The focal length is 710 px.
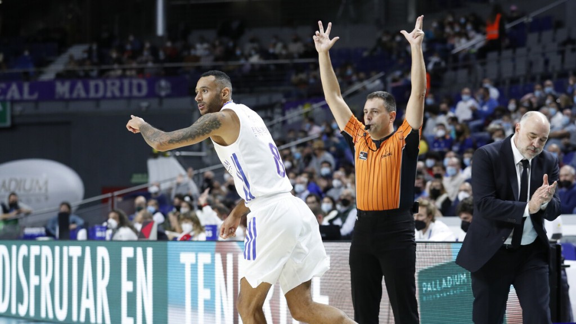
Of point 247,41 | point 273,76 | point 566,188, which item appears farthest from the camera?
point 247,41

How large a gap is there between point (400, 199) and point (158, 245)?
12.4 ft

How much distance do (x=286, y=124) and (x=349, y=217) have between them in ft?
28.3

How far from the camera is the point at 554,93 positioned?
14930 mm

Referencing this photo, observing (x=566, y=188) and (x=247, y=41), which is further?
(x=247, y=41)

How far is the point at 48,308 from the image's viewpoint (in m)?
9.24

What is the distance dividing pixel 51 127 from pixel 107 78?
3334mm

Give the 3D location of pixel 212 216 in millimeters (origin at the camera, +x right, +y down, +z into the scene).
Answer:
(-1279, 925, 12172)

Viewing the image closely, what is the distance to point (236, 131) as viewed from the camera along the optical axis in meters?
4.61

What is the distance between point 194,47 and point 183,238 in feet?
58.3

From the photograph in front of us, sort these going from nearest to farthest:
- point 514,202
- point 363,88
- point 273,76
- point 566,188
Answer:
point 514,202, point 566,188, point 363,88, point 273,76

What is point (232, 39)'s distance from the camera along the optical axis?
92.3 feet

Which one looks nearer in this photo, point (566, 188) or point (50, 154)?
point (566, 188)

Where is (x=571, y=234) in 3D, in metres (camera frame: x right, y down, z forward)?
(3.52, 0.90, 8.88)

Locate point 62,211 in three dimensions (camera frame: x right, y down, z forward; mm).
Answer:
(-4875, 1077, 15461)

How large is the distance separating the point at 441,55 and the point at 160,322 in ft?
47.7

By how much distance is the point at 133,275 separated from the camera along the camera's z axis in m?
8.09

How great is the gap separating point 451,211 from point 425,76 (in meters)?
6.83

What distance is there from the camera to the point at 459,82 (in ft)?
61.1

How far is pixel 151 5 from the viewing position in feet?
101

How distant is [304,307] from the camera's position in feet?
15.1

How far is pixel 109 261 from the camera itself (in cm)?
838

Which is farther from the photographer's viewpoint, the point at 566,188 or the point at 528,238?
the point at 566,188
